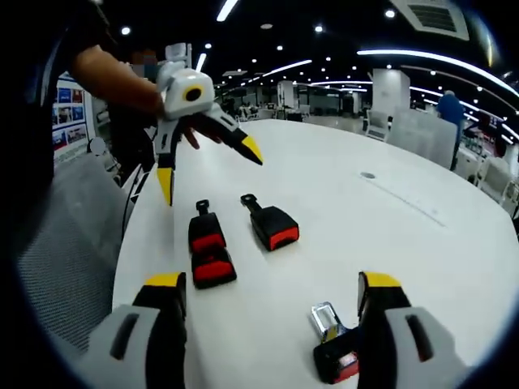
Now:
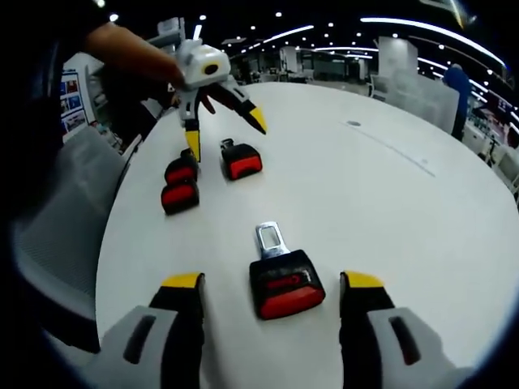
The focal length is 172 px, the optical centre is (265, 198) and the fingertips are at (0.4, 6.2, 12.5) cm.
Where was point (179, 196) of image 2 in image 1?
[215, 272]
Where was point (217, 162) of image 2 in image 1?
[243, 223]
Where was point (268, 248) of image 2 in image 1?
[325, 329]
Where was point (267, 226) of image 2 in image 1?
[322, 307]
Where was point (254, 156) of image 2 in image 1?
[293, 228]
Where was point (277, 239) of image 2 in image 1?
[333, 319]
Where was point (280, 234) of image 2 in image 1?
[332, 312]
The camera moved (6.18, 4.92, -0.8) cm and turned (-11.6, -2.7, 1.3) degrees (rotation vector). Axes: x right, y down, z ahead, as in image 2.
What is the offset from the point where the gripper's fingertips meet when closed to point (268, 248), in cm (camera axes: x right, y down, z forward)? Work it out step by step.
In image 1: (325, 329)
Lens distortion: too large to triangulate
Estimated depth ≈ 15.1 cm
Right of the camera = (x - centre x) · depth / focal length = (268 - 265) · 15.1 / 172 = 0.3 cm
Down from the camera = (y - centre y) · depth / focal length = (248 - 198) · 15.1 / 172 = 4.4 cm
Offset = (right, down, depth) - fingertips = (0.3, 4.4, 15.1) - (0.4, 6.2, 12.5) = (-0.1, -1.8, 2.6) cm
Would closing now pinch that exact spot? no
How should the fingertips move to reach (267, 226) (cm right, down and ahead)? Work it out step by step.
In image 1: (322, 307)
Lens distortion: too large to triangulate
Estimated depth ≈ 17.0 cm
Right of the camera = (x - centre x) · depth / focal length = (267 - 265) · 17.0 / 172 = 0.2 cm
Down from the camera = (y - centre y) · depth / focal length = (226 - 198) · 17.0 / 172 = 2.8 cm
Offset = (right, down, depth) - fingertips = (0.2, 2.8, 17.0) - (0.4, 6.2, 12.5) = (-0.2, -3.4, 4.5) cm
Would closing now pinch that exact spot? no
